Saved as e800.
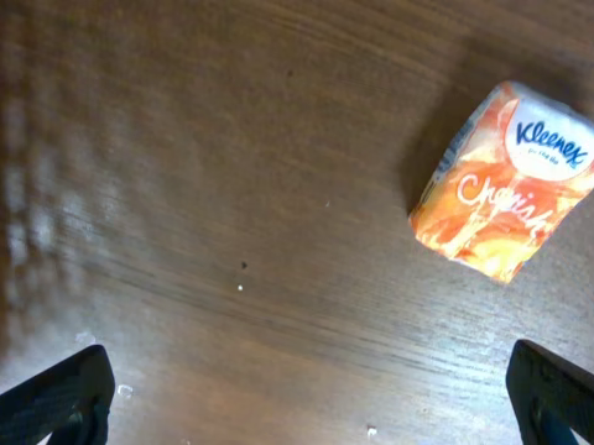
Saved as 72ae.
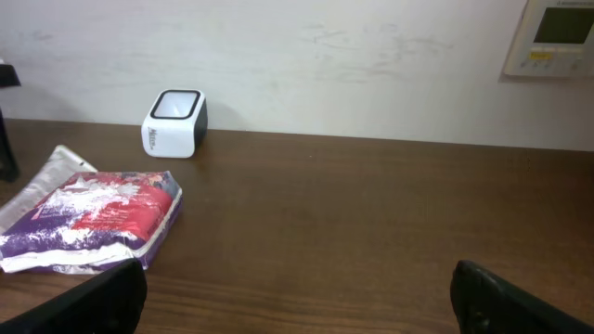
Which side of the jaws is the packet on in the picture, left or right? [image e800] right
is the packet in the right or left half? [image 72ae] left
